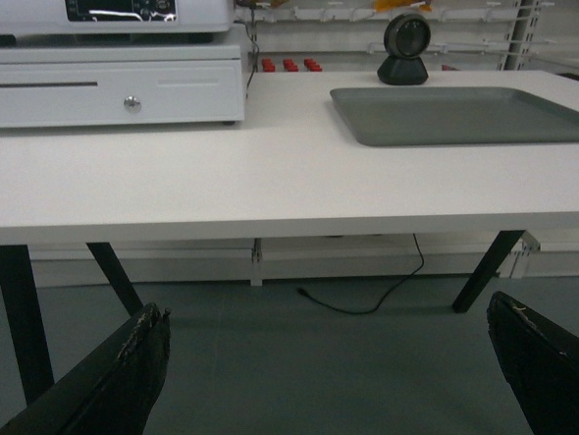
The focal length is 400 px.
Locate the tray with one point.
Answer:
(467, 116)

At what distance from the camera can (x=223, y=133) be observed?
1.903 ft

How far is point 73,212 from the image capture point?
0.382 meters

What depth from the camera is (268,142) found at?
0.545 metres

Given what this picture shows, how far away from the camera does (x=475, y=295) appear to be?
1.249 m

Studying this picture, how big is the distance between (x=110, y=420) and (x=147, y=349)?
16 mm

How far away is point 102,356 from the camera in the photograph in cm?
7.7

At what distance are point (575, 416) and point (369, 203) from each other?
1.072ft

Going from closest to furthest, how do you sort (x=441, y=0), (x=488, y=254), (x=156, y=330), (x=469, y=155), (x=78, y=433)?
(x=78, y=433) < (x=156, y=330) < (x=469, y=155) < (x=488, y=254) < (x=441, y=0)

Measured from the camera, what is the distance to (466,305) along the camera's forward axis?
1.295 metres

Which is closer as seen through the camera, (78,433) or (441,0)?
(78,433)

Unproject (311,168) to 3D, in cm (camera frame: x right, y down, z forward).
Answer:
(2.5, -5.9, 47.1)

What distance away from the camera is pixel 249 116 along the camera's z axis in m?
0.653

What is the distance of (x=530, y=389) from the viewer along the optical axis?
8.6 cm

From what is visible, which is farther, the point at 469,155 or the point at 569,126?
the point at 569,126

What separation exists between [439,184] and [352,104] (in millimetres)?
326

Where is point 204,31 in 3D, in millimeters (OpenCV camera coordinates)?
(-113, -247, 525)
